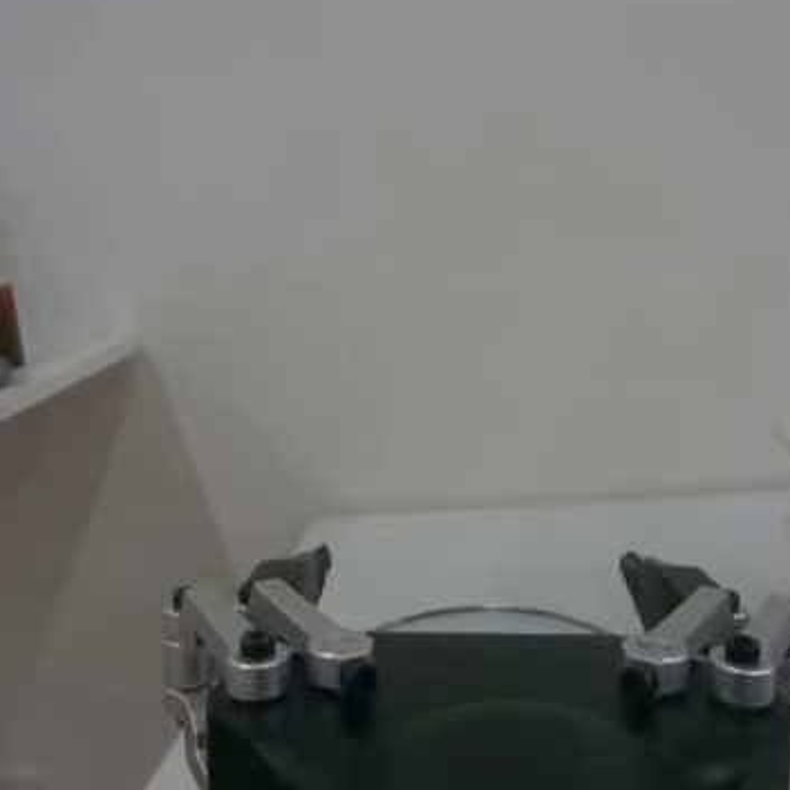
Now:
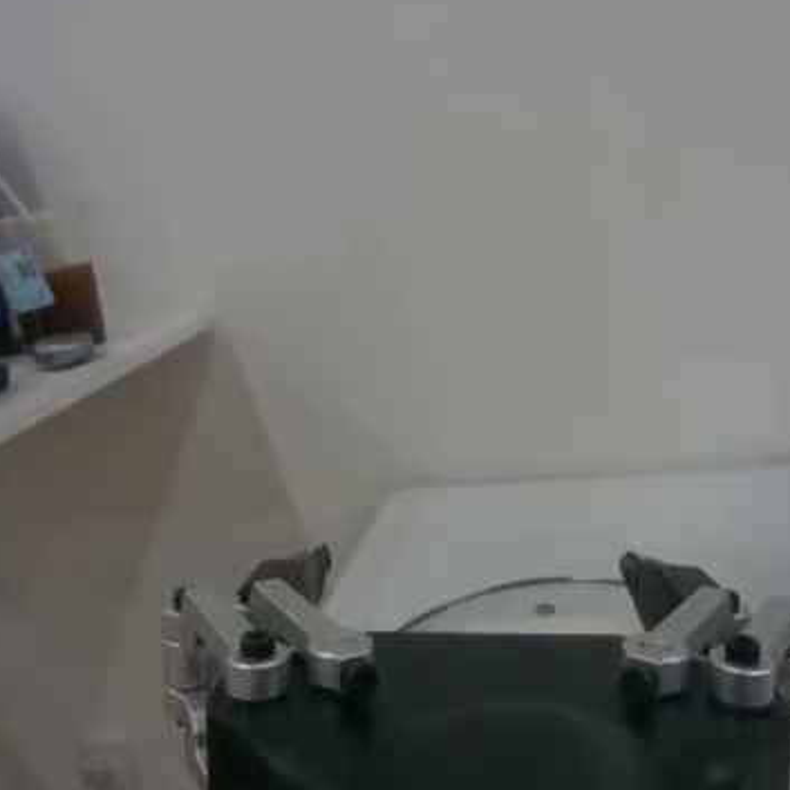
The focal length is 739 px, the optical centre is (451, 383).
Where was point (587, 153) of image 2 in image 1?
[509, 193]
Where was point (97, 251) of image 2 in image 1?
[17, 271]
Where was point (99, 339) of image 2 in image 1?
[16, 363]
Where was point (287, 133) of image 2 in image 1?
[216, 162]
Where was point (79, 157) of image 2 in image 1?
[1, 177]
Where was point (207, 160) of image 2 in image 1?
[134, 185]
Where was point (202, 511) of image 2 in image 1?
[123, 537]
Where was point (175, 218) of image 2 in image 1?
[100, 241]
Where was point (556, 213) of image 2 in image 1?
[479, 250]
